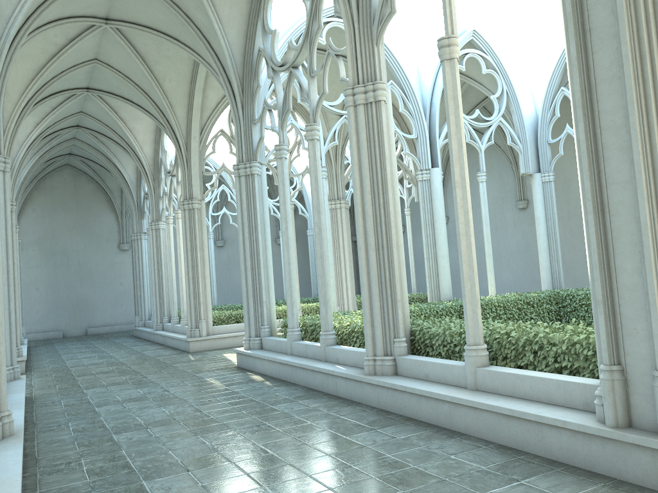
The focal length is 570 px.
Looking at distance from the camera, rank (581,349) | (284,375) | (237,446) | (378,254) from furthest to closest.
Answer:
1. (284,375)
2. (378,254)
3. (237,446)
4. (581,349)

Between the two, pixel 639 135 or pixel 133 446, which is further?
pixel 133 446

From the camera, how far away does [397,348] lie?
278 inches

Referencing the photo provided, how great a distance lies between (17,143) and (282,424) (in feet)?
49.4

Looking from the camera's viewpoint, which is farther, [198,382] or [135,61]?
[135,61]

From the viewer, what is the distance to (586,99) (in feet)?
14.1

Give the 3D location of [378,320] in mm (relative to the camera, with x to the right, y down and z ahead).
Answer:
(619, 927, 7180)

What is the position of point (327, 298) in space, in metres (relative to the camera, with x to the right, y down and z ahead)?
(-0.02, 0.80, 8.80)

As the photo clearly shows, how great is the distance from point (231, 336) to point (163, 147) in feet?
23.3

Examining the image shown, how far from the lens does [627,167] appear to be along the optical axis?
4.07 meters

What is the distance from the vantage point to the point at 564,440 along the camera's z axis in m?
4.49

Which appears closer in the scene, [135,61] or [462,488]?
[462,488]

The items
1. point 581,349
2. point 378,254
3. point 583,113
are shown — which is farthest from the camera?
point 378,254

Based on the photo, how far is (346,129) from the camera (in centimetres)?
1764

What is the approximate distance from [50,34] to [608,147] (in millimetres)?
12579

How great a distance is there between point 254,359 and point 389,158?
5113mm

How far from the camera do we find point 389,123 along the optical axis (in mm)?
7532

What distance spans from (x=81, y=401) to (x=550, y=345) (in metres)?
7.02

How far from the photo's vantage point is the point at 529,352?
570 cm

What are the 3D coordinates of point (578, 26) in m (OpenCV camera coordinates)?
(1.90, -1.67, 4.33)

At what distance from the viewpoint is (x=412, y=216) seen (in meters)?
27.8

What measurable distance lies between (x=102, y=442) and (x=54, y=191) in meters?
22.3

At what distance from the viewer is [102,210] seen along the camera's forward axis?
87.0 feet
